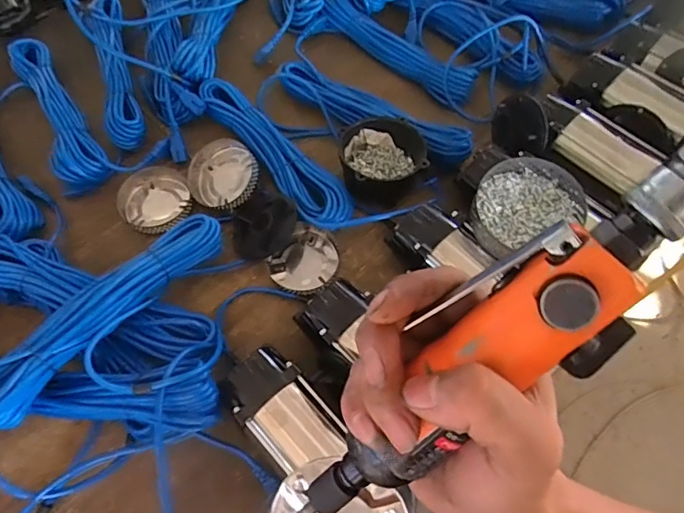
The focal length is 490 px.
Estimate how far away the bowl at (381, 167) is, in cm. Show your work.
Endpoints: (339, 160), (428, 161)
Real size ≈ 13.5 cm
Size in pixels = sqrt((428 - 339)^2 + (161 - 160)^2) = 89 px
Distance from the camera = focal length * real size / size in pixels = 490 * 13.5 / 89 = 74.3 cm
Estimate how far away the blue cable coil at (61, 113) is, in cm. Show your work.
Endpoints: (13, 41), (93, 188)
Real size ≈ 27.3 cm
Size in pixels = sqrt((93 - 13)^2 + (188 - 41)^2) = 167 px
Distance from the camera = focal length * real size / size in pixels = 490 * 27.3 / 167 = 80.1 cm
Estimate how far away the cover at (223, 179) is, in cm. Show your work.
Endpoints: (187, 174), (258, 174)
Real size ≈ 10.9 cm
Size in pixels = 258 - 187 = 71 px
Distance from the camera = focal length * real size / size in pixels = 490 * 10.9 / 71 = 75.2 cm
